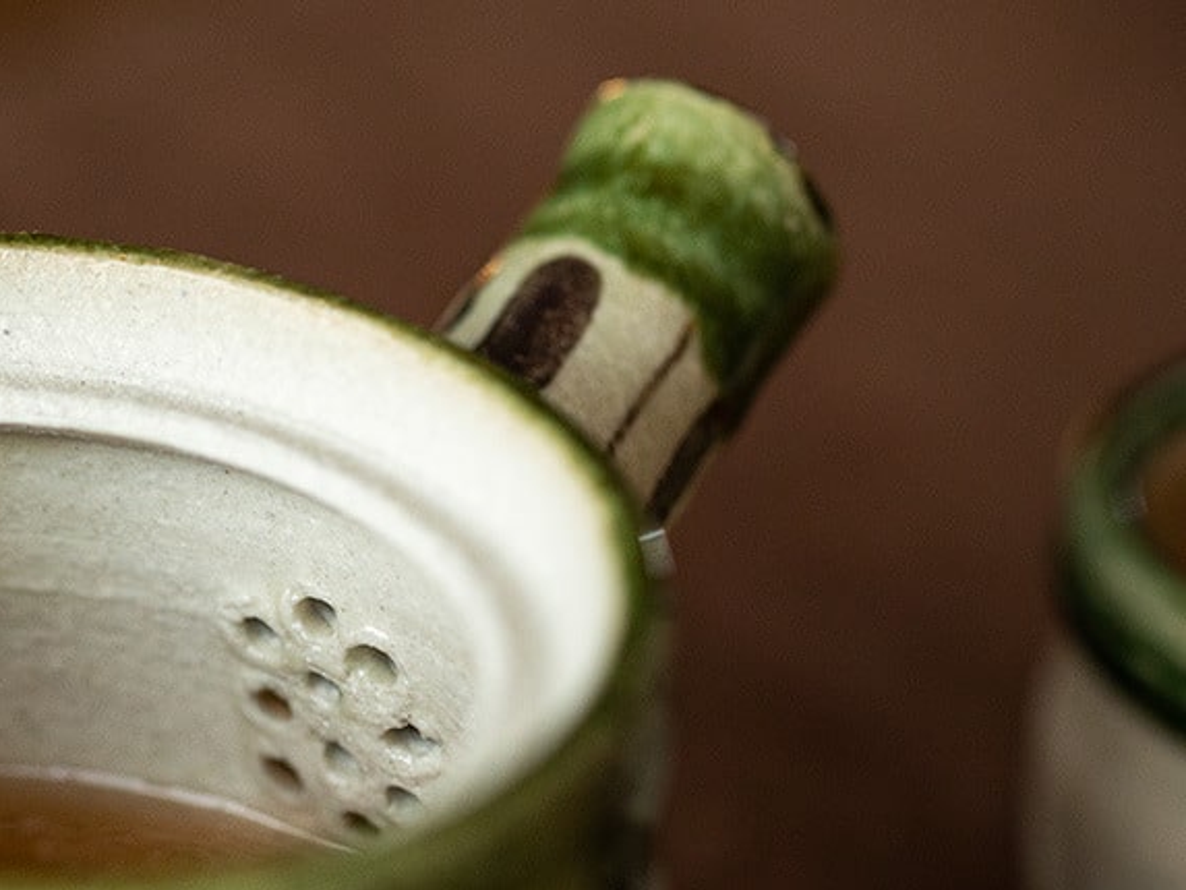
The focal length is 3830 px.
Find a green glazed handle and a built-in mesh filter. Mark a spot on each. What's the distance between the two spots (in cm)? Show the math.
Green glazed handle: at (657, 280), depth ~ 28.3 cm
Built-in mesh filter: at (332, 717), depth ~ 27.4 cm
Difference across the image ~ 4.0 cm
Depth difference = 28.3 - 27.4 = 0.9 cm
Total distance = sqrt(difference across the image**2 + depth difference**2) = sqrt(4.0**2 + 0.9**2) = 4.1 cm
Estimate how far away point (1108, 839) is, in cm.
33.4
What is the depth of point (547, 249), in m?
0.284
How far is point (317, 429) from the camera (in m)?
0.258
